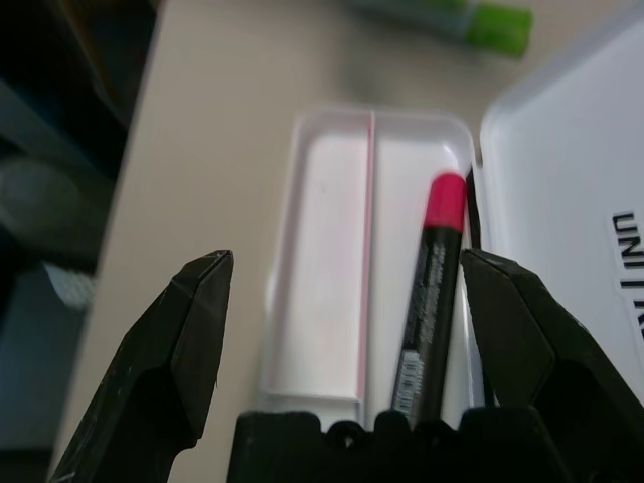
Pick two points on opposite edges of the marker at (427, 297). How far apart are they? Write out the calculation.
Real size: about 1.6 cm
Edge pixels: (410, 295), (453, 301)
Size in pixels = sqrt((453 - 410)^2 + (301 - 295)^2) = 43 px
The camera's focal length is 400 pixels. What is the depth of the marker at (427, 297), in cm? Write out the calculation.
Distance = focal length * real size / size in pixels = 400 * 1.6 / 43 = 14.9 cm
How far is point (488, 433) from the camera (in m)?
0.058
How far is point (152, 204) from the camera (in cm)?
19.0
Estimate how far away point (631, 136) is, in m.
0.133
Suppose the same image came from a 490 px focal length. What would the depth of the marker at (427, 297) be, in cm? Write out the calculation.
Distance = focal length * real size / size in pixels = 490 * 1.6 / 43 = 18.2 cm
